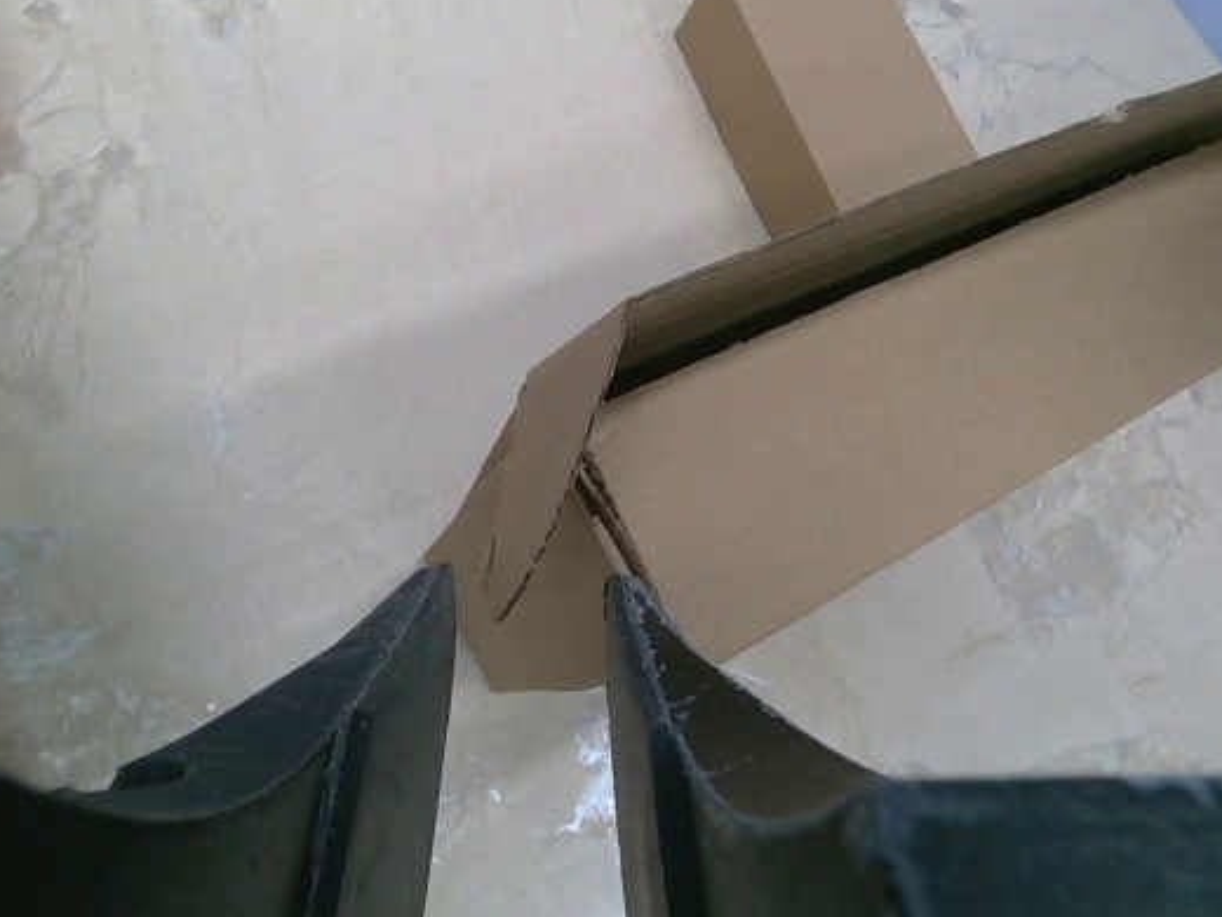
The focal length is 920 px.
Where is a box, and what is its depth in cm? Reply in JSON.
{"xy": [828, 104], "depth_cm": 42.7}
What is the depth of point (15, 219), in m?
0.363
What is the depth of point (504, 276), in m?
0.411
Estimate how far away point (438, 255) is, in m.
0.406
